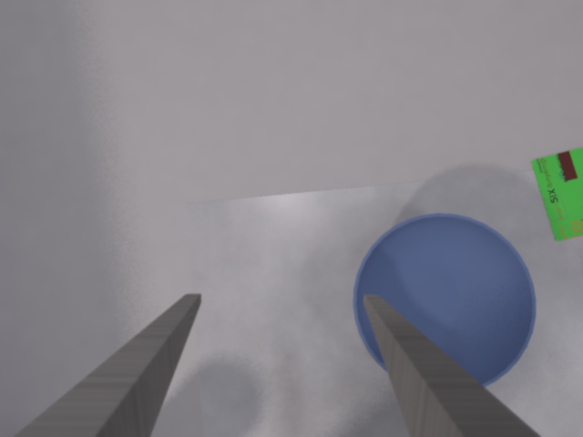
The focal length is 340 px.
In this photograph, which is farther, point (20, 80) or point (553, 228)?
point (20, 80)

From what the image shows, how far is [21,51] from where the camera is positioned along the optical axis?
1.270ft

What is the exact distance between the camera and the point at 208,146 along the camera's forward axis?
369 millimetres

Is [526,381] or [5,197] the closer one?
[526,381]

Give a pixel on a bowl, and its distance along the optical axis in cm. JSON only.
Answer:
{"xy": [452, 291], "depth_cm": 34.2}

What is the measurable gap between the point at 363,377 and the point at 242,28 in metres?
0.392

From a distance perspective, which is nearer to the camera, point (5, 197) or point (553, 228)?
point (553, 228)

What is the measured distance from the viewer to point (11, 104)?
384 mm

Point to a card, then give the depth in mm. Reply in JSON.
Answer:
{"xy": [562, 191], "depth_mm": 346}

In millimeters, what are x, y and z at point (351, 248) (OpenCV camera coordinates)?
(62, 32, 354)

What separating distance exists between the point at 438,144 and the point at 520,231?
121 mm

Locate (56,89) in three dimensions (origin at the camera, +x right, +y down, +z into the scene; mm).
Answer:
(-263, -144, 382)

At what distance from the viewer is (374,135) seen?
36.1 cm

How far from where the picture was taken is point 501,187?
350 mm

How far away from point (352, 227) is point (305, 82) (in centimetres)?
16.4

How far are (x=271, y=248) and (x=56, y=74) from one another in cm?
31.2

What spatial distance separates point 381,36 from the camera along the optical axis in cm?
36.7

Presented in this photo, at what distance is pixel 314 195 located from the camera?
1.179 ft

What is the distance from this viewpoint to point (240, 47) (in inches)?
14.73
